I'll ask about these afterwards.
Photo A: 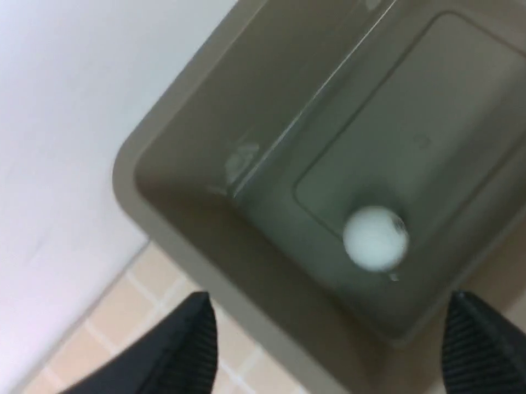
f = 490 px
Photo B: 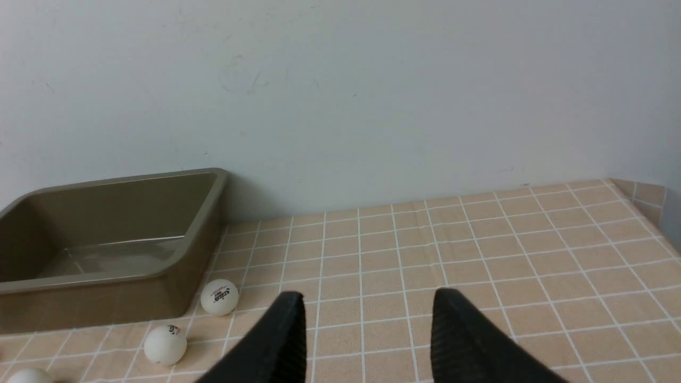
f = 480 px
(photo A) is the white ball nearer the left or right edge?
right
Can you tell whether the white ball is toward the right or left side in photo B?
left
